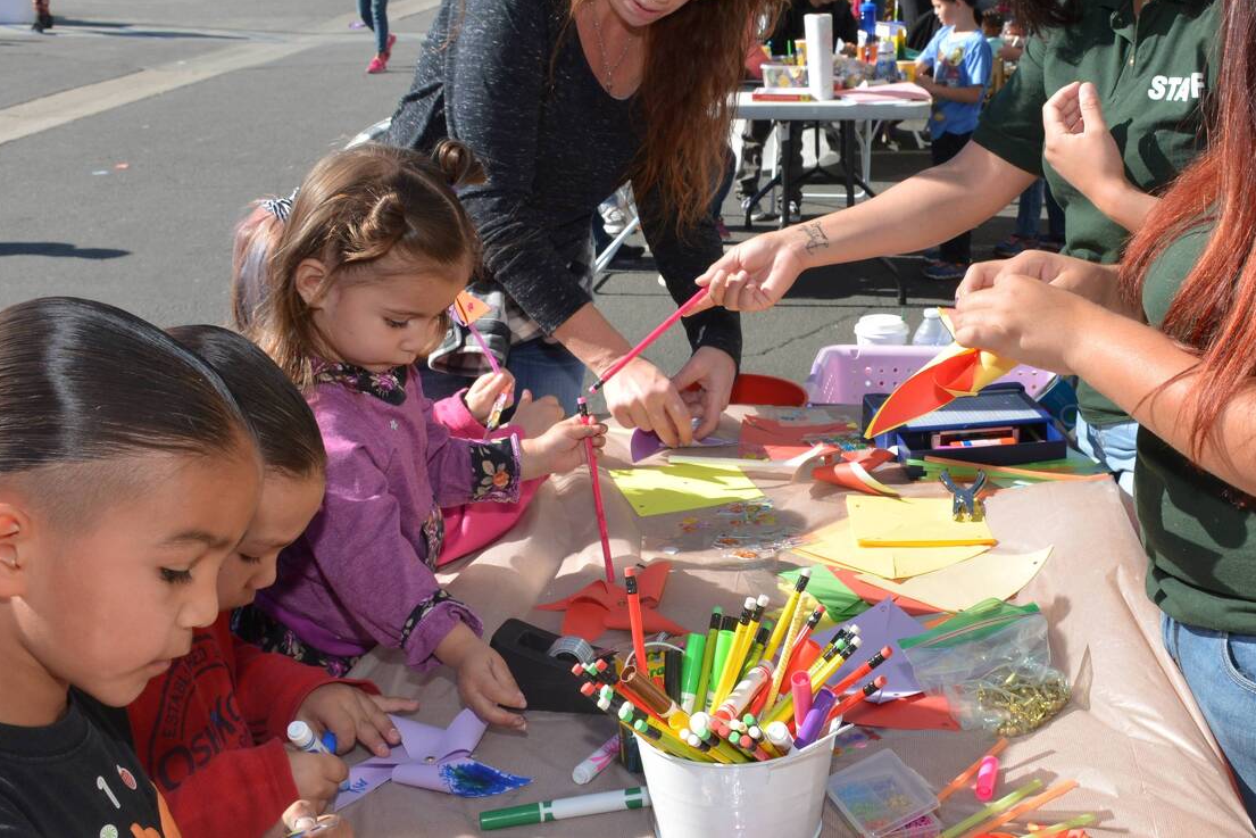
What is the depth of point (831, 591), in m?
1.838
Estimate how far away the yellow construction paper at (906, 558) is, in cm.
197.5
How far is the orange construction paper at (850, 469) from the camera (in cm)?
223.2
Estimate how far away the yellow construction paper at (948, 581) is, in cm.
190.1
